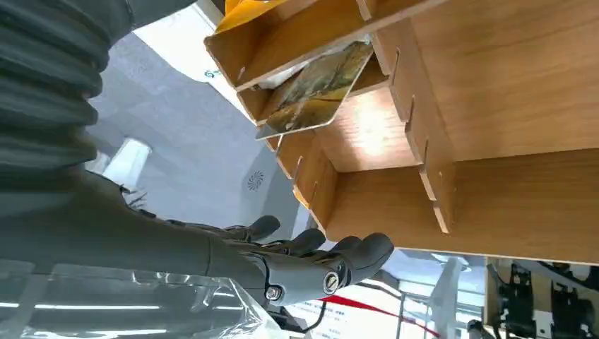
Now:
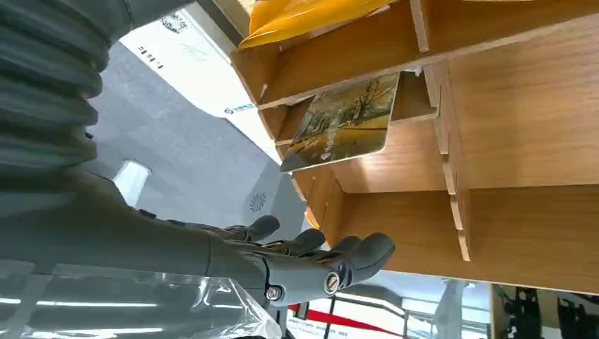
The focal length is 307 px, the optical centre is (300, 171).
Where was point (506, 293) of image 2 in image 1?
[500, 277]
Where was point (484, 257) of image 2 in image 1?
[464, 229]
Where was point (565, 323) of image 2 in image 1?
[556, 307]
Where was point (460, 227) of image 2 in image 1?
[439, 196]
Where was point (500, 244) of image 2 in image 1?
[481, 215]
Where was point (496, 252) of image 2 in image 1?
[477, 224]
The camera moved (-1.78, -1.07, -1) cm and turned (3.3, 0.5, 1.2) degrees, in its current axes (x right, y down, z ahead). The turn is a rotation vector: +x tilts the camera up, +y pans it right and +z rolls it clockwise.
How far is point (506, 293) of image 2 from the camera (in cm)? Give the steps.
Match in image 1: (500, 277)
Lens distortion: small
With the camera's turn undone = (500, 277) rotated by (-3.3, -0.5, -1.2) degrees = (503, 292)
Parallax in x = 503 - 506 = -3 px, too small to triangulate
Depth by eye ≈ 159.8 cm
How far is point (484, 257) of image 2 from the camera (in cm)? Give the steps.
Match in image 1: (464, 229)
Lens distortion: small
With the camera's turn undone = (464, 229) rotated by (-3.3, -0.5, -1.2) degrees = (464, 244)
Parallax in x = 464 - 484 = -20 px
Pixels from centre = 464 - 300 = 164 px
Depth = (focal length · move right - pixels from centre · move ahead) / parallax = (307 · (-1.78) - 164 · (-1)) / (-20) = (-546.46 - (-164)) / (-20) = -382.46 / (-20) = 19.1 cm
